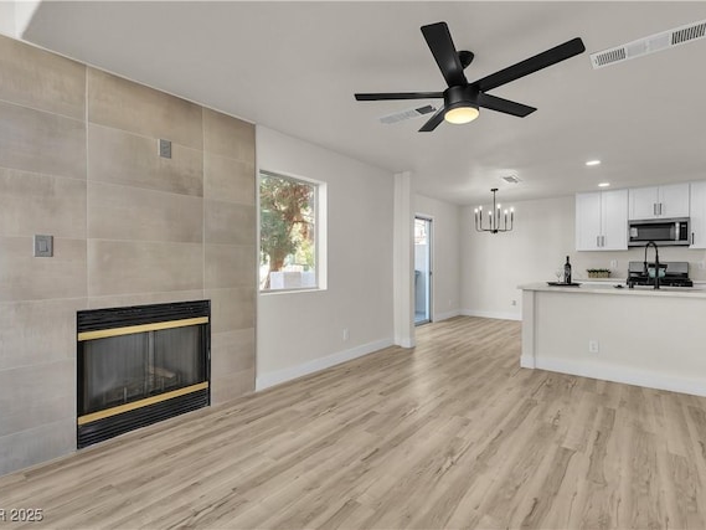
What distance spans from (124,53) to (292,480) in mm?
2877

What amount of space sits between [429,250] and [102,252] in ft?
19.6

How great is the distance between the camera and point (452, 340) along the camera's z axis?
5860 millimetres

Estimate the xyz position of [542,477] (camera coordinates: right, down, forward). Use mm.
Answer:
(1139, 1269, 2149)

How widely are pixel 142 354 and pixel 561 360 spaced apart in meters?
4.30

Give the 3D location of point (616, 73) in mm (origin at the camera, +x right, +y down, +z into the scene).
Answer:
(1854, -1344, 2502)

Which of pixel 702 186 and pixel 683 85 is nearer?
pixel 683 85

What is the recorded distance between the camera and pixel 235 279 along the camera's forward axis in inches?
138

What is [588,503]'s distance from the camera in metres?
1.90

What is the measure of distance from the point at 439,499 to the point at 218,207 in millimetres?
2821

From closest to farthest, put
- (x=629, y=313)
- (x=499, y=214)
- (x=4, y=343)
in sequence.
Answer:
1. (x=4, y=343)
2. (x=629, y=313)
3. (x=499, y=214)

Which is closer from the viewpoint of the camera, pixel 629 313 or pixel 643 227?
pixel 629 313

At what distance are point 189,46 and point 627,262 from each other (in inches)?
297

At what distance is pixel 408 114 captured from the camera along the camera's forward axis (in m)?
3.24

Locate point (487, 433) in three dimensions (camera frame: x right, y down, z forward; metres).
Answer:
(1.01, 1.26, 2.71)

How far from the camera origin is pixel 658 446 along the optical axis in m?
2.47

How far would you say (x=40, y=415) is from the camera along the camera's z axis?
96.1 inches

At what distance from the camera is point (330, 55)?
2378 millimetres

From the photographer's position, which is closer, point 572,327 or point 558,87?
point 558,87

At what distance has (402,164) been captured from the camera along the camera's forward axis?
5.00 m

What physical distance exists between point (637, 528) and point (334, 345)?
3276mm

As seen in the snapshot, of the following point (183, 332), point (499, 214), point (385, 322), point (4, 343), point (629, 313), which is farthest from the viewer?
point (499, 214)

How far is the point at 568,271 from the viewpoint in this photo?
4515mm
